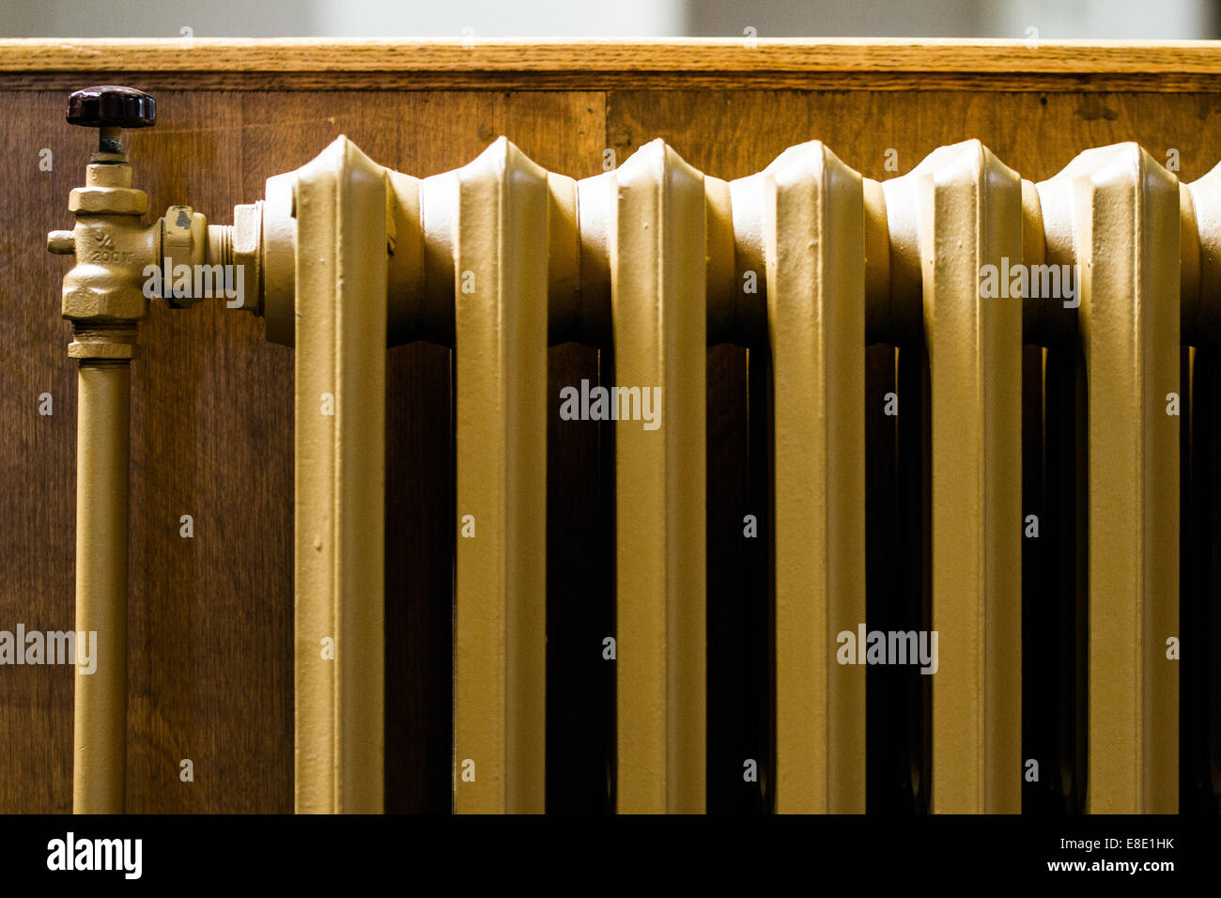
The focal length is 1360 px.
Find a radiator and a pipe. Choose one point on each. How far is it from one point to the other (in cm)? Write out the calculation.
Radiator: at (816, 349), depth ≈ 51.8 cm
Pipe: at (101, 586), depth ≈ 56.8 cm
Difference in the image plane ≈ 30.6 cm
Depth difference = 56.8 − 51.8 = 5.0 cm
Straight-line distance = √(difference in the image plane² + depth difference²) = √(30.6² + 5.0²) = 31.0 cm
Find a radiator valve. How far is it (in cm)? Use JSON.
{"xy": [132, 242], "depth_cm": 54.8}
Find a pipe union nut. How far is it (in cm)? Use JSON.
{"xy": [249, 253], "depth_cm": 52.4}
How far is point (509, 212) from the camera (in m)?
0.51
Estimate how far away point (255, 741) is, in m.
0.61
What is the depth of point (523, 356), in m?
0.52
